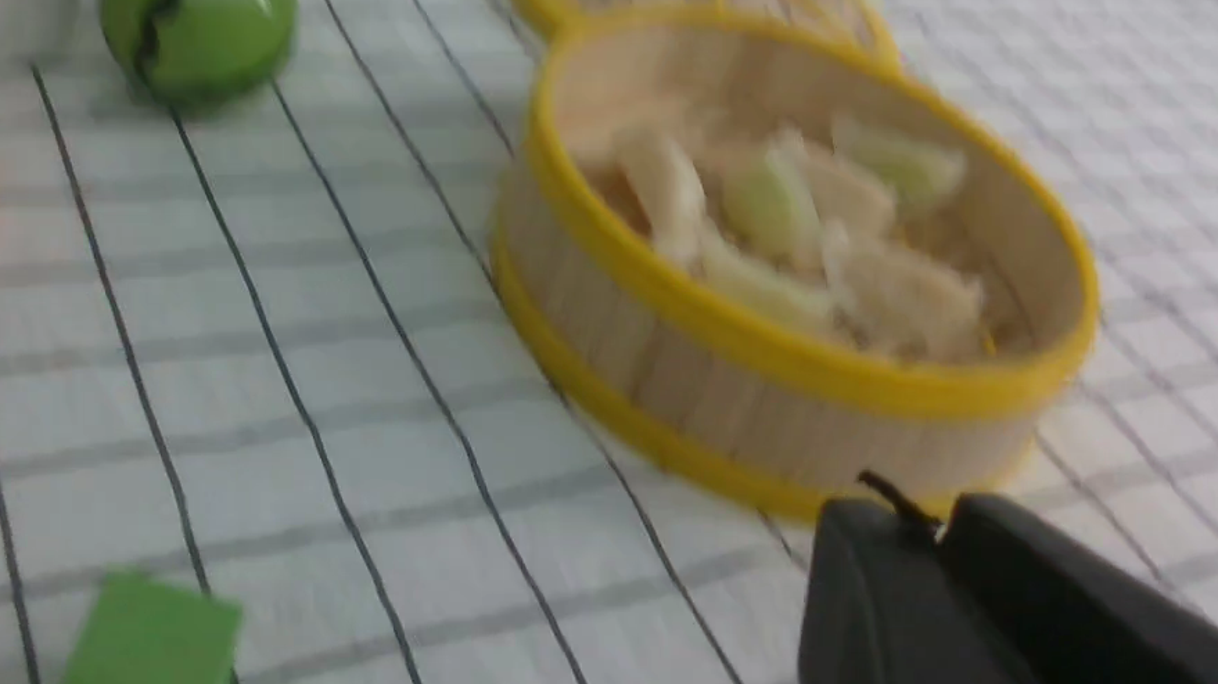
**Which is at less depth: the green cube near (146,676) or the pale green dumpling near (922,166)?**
The green cube.

